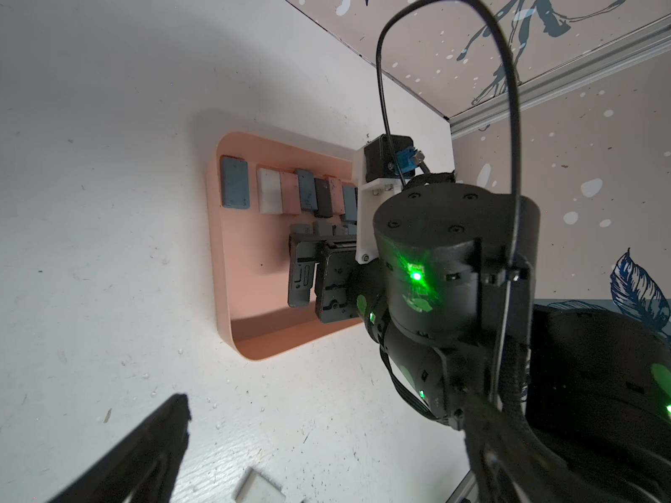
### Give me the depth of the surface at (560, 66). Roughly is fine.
Approximately 0.59 m

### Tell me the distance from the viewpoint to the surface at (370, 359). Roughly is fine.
Approximately 0.40 m

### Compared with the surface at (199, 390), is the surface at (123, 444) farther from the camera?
No

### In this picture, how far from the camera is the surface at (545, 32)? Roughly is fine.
Approximately 0.51 m

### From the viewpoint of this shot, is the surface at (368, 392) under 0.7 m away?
Yes

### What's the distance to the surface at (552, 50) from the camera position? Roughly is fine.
Approximately 0.55 m

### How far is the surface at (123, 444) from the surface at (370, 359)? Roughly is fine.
Approximately 0.35 m

